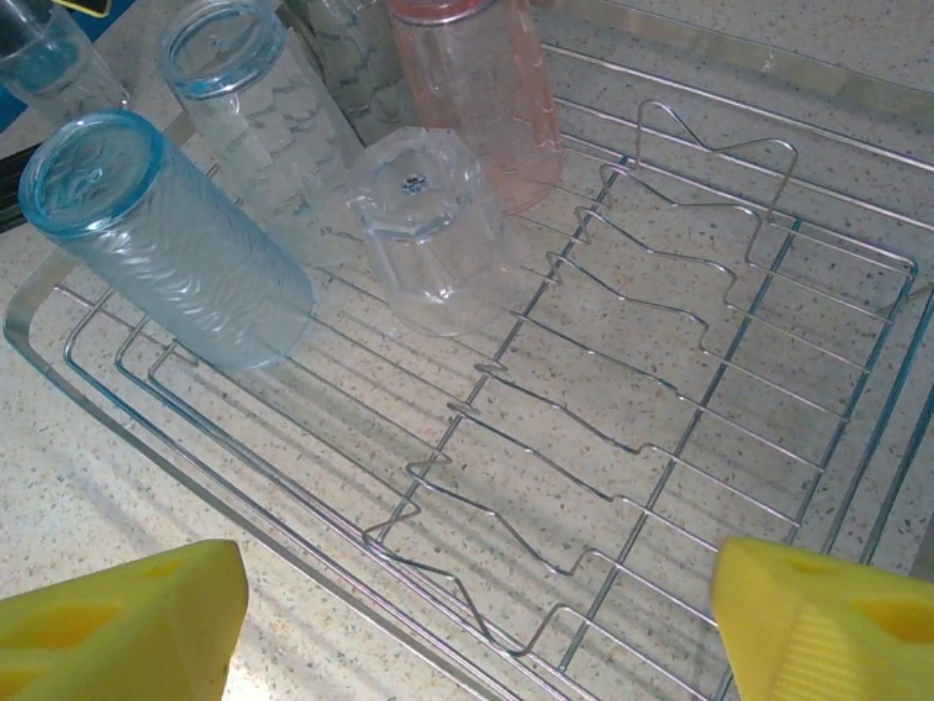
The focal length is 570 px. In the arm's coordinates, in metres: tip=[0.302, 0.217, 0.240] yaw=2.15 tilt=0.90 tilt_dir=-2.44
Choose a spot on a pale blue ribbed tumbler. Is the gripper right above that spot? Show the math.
Pale blue ribbed tumbler: pixel (108, 189)
Going straight down, the gripper lands at: (545, 601)
Gap right in the image ≈ -0.162 m
Gap up in the image ≈ 0.155 m
Image right, in the arm's axes = (cos(yaw), sin(yaw)) = (cos(2.15), sin(2.15)) = (-0.547, 0.837)
Image up, in the arm's axes = (-sin(yaw), cos(yaw)) = (-0.837, -0.547)
Move = gap right · image right + gap up · image up = -0.162 · (-0.547, 0.837) + 0.155 · (-0.837, -0.547) = (-0.041, -0.220) m
Goal = tip + move = (0.302, 0.217) + (-0.041, -0.220) = (0.261, -0.003) m
Distance to move = √((-0.041)² + (-0.220)²) = 0.224 m
Lined up (within 0.02 m)? 0.224 ≥ 0.02, so no
